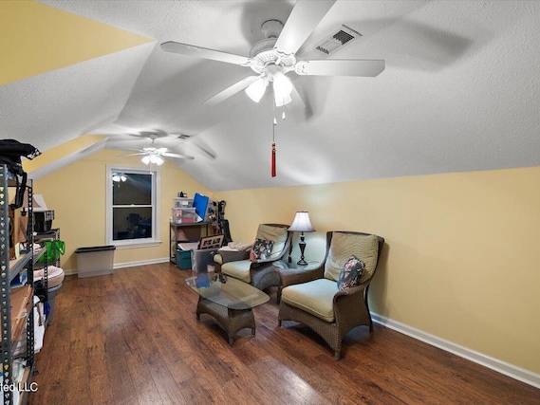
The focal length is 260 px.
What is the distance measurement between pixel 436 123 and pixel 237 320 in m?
2.36

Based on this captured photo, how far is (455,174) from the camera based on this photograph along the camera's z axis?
237cm

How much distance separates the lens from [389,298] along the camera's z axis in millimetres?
2811

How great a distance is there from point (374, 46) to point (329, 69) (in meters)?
0.51

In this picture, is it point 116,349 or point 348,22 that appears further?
point 116,349

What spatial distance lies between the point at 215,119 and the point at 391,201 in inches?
87.4

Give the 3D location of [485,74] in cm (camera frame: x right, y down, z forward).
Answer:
(126, -75, 158)

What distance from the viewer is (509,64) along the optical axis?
4.85ft

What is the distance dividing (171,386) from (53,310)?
203cm

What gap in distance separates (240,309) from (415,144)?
7.14 ft

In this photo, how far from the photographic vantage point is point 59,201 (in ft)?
14.3

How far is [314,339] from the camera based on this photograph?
8.28 ft

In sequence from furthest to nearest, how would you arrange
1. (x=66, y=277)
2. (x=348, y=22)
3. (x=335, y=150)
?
1. (x=66, y=277)
2. (x=335, y=150)
3. (x=348, y=22)

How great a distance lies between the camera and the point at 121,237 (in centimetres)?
508

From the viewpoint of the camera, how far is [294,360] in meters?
2.17

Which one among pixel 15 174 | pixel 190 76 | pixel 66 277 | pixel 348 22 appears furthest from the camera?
pixel 66 277

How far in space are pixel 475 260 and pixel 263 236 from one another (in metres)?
2.60

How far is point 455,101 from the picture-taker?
5.93ft

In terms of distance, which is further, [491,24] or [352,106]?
[352,106]

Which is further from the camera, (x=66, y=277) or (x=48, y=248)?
(x=66, y=277)

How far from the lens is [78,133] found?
2.76 m

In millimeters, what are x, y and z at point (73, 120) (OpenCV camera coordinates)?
(-1731, -718, 2182)

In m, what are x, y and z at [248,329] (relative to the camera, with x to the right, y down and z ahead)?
(-0.24, 1.35, 2.72)
